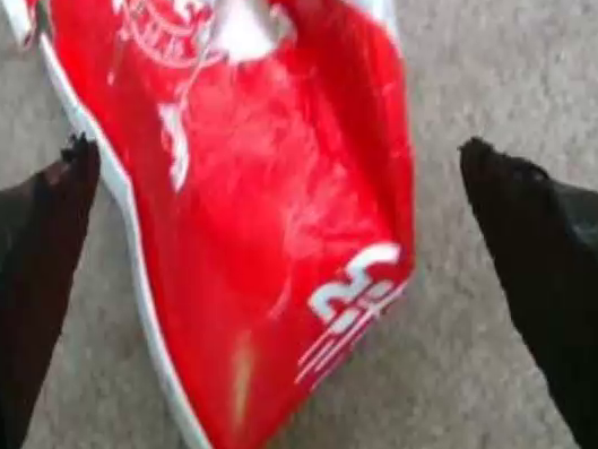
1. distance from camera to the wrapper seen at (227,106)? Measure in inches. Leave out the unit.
4.5
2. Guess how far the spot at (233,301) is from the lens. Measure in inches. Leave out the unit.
4.4
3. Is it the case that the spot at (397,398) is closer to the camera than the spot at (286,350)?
no
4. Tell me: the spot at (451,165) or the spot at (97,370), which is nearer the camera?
spot at (97,370)
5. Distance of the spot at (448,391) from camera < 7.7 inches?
yes
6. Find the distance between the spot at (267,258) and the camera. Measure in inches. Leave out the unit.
4.3
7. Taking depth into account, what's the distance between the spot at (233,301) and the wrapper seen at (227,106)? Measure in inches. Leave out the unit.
1.2
